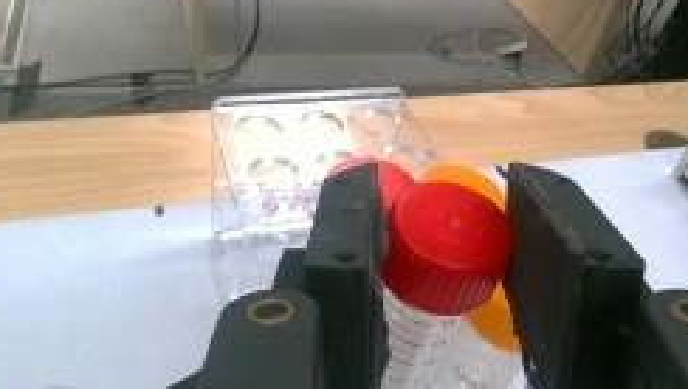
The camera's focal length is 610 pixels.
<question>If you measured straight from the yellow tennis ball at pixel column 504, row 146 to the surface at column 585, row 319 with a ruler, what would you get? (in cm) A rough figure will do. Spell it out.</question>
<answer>Yellow tennis ball not visible</answer>
<question>At what distance from the camera does the surface at column 500, row 43 appear? (in cm) A rough figure will do. Spell it out.</question>
<answer>One hundred ninety-eight centimetres</answer>
<question>Point to a red-capped tube.</question>
<answer>column 446, row 252</answer>
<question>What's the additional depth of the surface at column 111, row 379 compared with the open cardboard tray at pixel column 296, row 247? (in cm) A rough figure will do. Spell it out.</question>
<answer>Not visible</answer>
